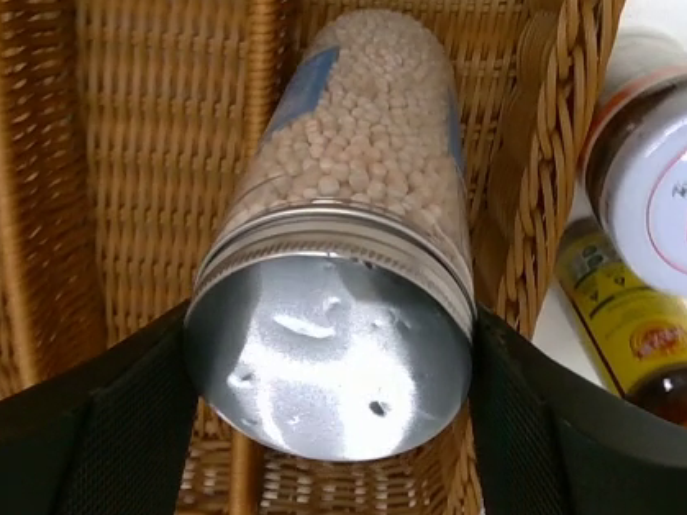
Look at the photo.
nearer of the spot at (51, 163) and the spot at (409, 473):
the spot at (51, 163)
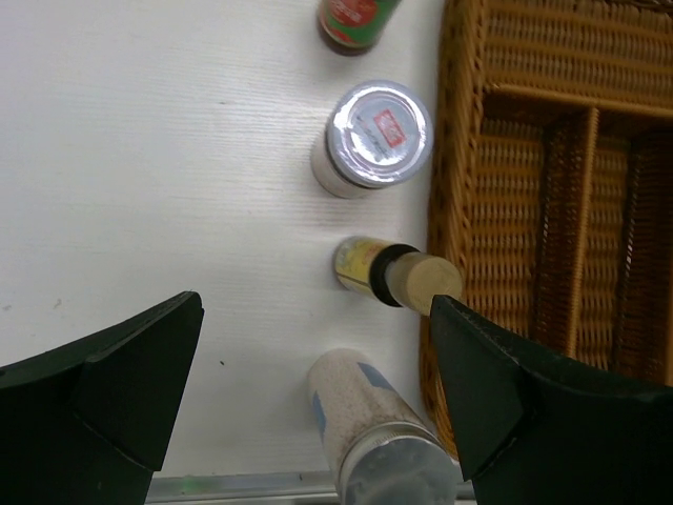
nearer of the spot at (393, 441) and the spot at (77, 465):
the spot at (77, 465)
